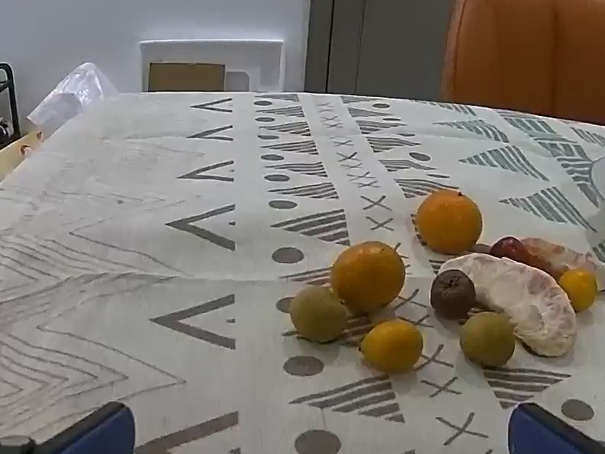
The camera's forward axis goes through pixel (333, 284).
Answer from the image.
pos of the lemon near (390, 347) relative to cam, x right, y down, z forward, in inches 1.2, 1.4, 10.2
